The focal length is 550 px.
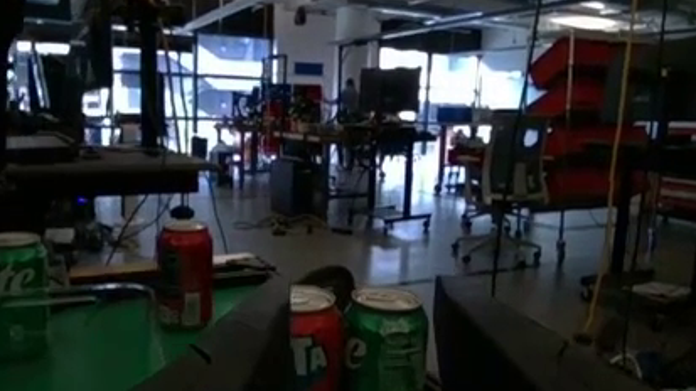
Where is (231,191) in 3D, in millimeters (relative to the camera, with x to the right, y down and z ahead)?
(-1177, -42, 5478)

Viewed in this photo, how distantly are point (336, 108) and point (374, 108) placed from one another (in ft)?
2.64

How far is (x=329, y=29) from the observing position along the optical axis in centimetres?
563.9

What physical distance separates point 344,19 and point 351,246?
2.58 m

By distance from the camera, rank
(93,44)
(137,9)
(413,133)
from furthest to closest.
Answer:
(413,133) → (137,9) → (93,44)

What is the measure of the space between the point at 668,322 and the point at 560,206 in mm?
952

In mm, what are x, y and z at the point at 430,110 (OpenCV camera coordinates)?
(795, -829, 5475)

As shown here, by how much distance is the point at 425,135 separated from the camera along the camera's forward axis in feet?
15.84

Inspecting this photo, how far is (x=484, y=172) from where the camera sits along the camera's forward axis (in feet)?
12.57

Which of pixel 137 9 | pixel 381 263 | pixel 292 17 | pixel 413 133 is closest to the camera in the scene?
pixel 137 9

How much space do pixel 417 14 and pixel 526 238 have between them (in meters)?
2.65

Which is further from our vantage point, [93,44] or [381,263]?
[381,263]

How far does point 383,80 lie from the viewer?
15.334 feet

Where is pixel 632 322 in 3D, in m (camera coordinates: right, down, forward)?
(1.520, 0.683, 3.066)

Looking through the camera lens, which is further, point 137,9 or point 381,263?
point 381,263

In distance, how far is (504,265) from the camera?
4.04 meters

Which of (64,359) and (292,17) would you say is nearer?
(64,359)

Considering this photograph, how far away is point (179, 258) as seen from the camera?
61.6cm

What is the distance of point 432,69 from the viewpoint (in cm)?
549.0

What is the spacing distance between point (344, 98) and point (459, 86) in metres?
1.15

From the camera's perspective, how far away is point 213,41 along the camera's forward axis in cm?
537.7

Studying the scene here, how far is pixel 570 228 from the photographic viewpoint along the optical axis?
17.018ft

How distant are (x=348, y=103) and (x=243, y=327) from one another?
5.25 meters
